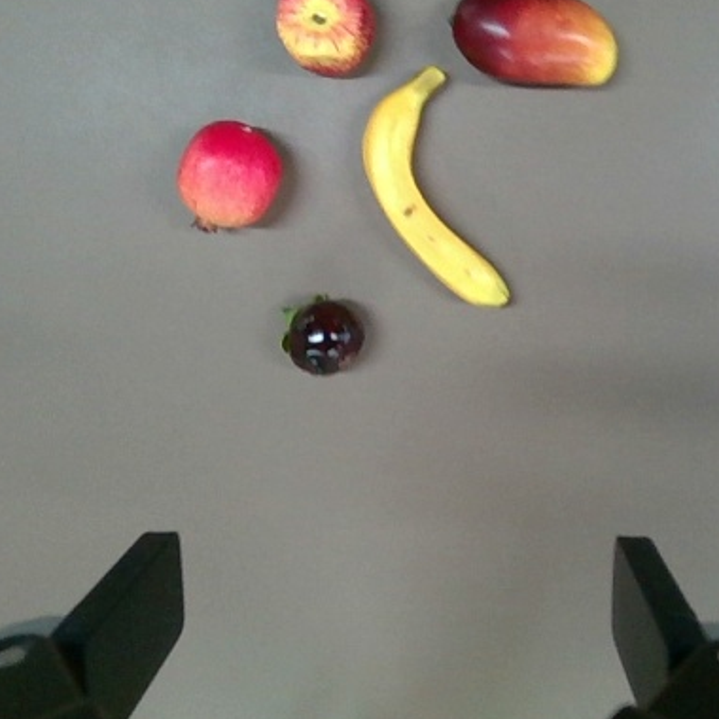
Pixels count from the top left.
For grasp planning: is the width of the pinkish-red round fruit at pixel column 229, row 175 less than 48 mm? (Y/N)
N

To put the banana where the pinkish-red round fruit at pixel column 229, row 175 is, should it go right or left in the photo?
left

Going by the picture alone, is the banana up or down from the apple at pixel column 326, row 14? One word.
down

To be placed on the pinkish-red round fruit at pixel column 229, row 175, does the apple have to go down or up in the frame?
down

